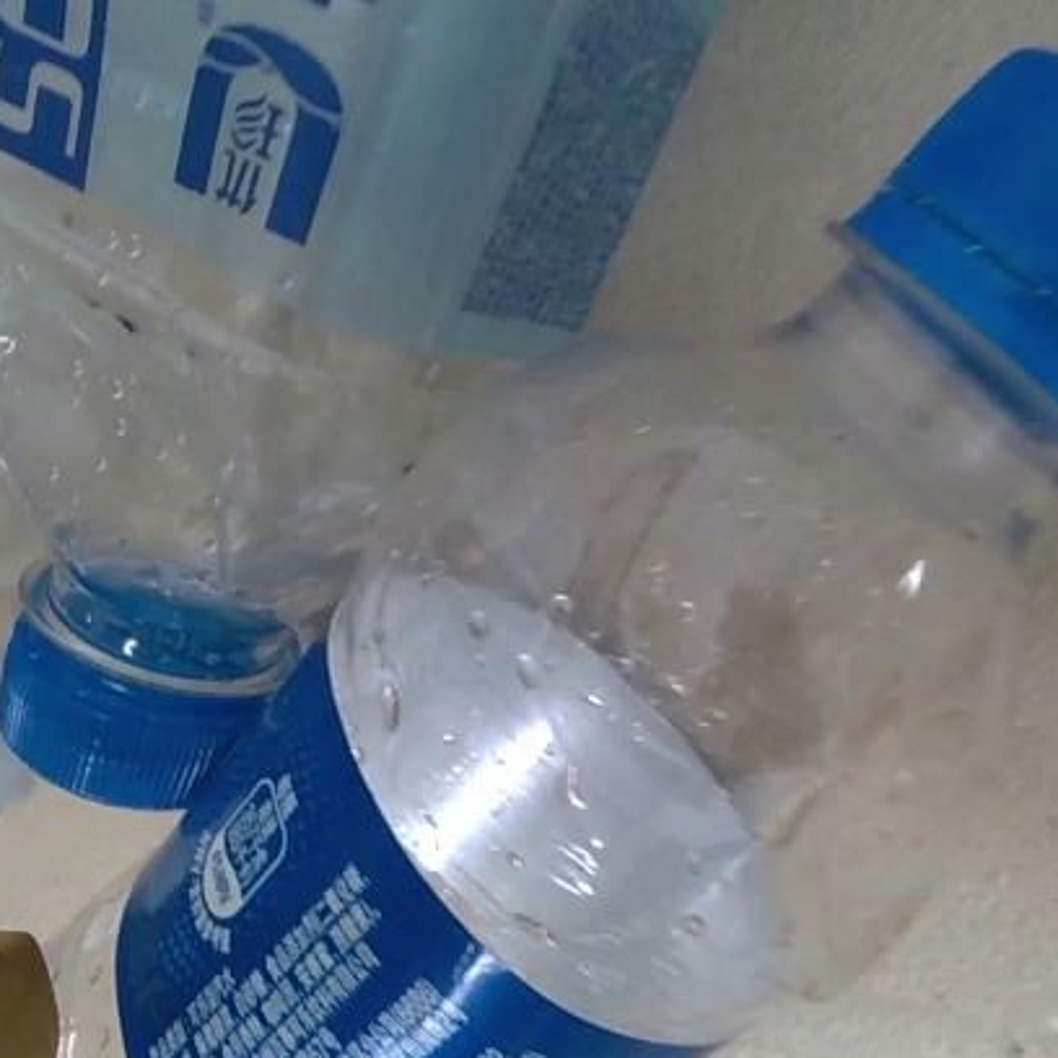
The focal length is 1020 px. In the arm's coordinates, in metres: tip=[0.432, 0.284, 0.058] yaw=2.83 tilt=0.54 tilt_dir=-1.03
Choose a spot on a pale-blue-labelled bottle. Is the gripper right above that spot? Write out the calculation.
Pale-blue-labelled bottle: pixel (309, 156)
Going straight down, the gripper lands at: (569, 984)
Offset right in the image ~ -0.014 m
Offset up in the image ~ 0.070 m
Image right, in the arm's axes = (cos(yaw), sin(yaw)) = (cos(2.83), sin(2.83)) = (-0.952, 0.307)
Image up, in the arm's axes = (-sin(yaw), cos(yaw)) = (-0.307, -0.952)
Move = offset right * image right + offset up * image up = -0.014 * (-0.952, 0.307) + 0.070 * (-0.307, -0.952) = (-0.008, -0.071) m
Target = tip + move = (0.432, 0.284) + (-0.008, -0.071) = (0.424, 0.213) m
Length of the move = sqrt((-0.008)**2 + (-0.071)**2) = 0.071 m
Lined up (within 0.02 m)? 0.071 >= 0.02, so no
